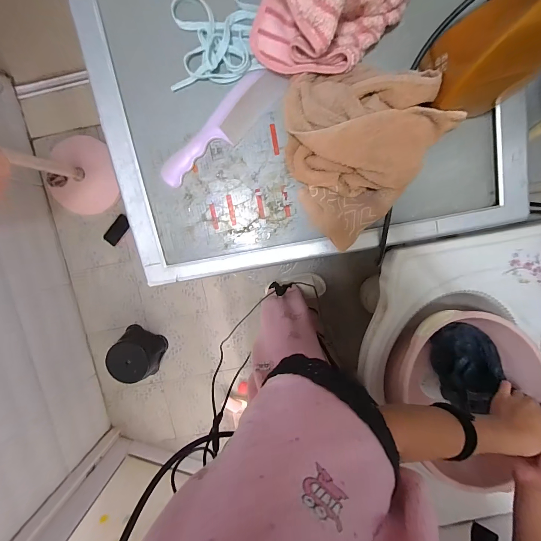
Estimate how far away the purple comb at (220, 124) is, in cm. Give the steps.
Edges: (165, 182), (277, 75)
Physical size ≈ 20.7 cm
Size in the image = sqrt((277 - 165)^2 + (182 - 75)^2) = 155 px
Focal length ≈ 290 px
Distance = focal length * physical size / size in the image = 290 * 20.7 / 155 = 38.7 cm
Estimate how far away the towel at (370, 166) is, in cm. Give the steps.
Edges: (343, 73), (343, 252)
Physical size ≈ 22.2 cm
Size in the image = 252 - 73 = 179 px
Distance = focal length * physical size / size in the image = 290 * 22.2 / 179 = 36.0 cm
